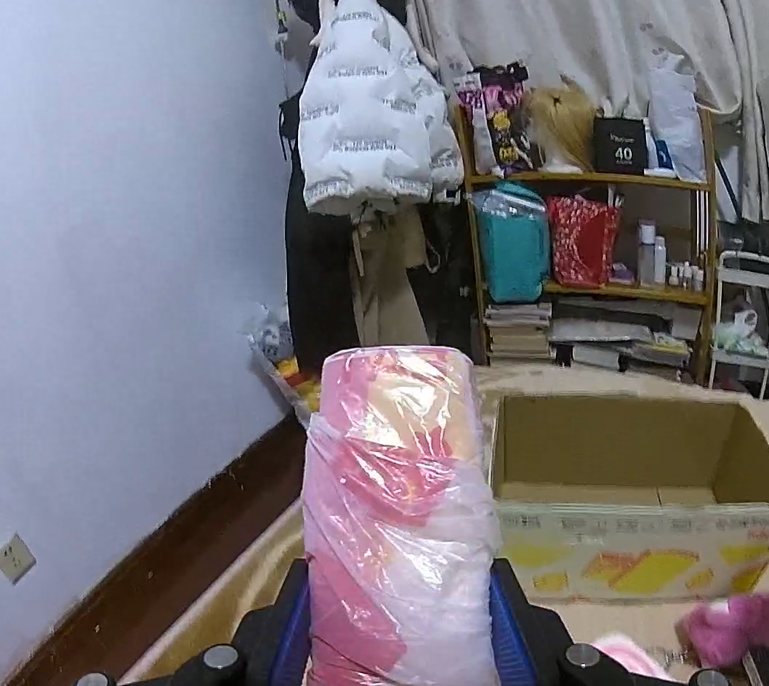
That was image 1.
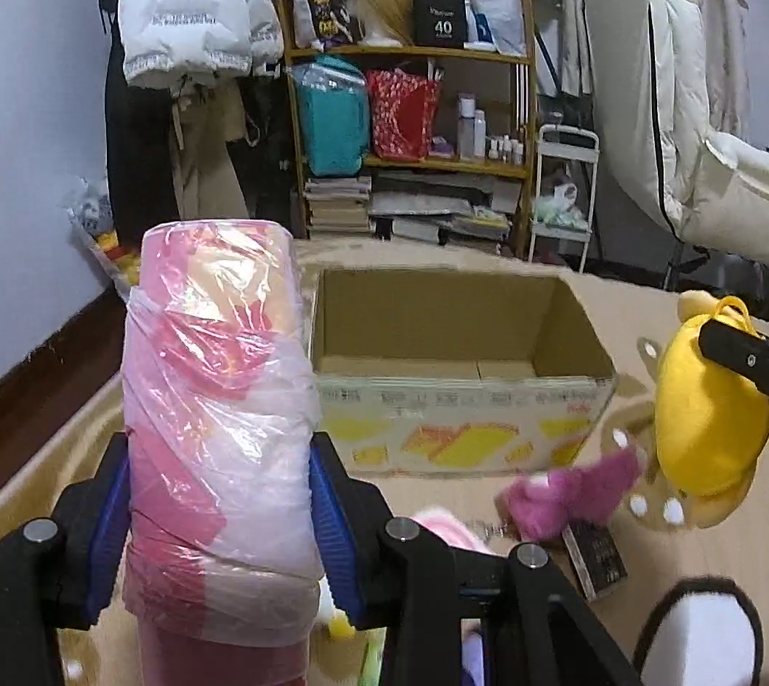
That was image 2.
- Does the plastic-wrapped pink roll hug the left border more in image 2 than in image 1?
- Yes
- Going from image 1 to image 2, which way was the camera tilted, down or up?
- Down
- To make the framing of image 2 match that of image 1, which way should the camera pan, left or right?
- Left
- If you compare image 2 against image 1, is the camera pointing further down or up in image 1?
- Up
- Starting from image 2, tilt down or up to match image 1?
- Up
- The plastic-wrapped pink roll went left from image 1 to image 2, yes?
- Yes
